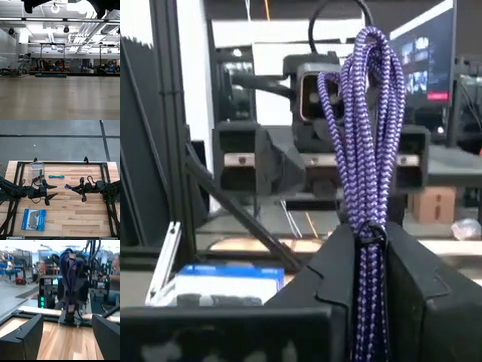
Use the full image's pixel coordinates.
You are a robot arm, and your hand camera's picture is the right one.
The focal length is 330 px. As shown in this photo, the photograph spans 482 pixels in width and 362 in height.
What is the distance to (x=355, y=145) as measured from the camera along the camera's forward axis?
108 millimetres

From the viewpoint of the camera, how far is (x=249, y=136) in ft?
0.83

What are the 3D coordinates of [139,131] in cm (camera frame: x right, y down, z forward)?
(-128.0, -40.0, 274.8)

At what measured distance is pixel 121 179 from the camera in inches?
102.19

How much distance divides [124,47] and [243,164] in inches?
114.23

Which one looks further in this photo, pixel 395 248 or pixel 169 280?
pixel 169 280

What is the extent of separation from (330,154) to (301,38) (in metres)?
2.98

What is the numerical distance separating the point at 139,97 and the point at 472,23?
3059mm

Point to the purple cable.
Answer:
(365, 121)

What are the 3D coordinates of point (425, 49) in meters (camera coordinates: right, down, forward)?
(0.412, -0.435, 1.039)

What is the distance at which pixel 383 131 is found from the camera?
0.11 m

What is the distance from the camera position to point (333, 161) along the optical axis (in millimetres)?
259

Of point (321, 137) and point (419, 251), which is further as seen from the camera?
point (321, 137)

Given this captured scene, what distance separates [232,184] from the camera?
0.856 ft

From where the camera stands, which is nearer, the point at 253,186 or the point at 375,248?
the point at 375,248

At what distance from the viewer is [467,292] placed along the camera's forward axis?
0.193 feet

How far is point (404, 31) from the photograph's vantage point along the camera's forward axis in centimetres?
117.8

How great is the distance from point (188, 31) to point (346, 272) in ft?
12.08
